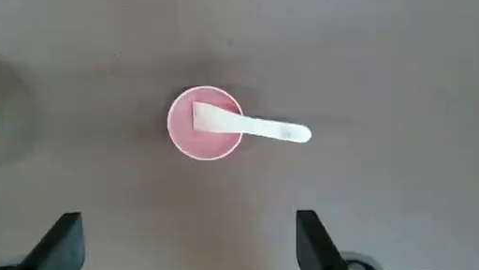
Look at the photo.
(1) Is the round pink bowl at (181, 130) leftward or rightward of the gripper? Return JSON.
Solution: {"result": "left"}
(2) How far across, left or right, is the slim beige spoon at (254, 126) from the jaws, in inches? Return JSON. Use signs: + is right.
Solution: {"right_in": 2.7}
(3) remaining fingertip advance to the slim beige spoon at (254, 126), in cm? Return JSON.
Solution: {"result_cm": 39.0}
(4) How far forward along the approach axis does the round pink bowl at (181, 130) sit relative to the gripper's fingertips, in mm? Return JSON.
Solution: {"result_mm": 427}
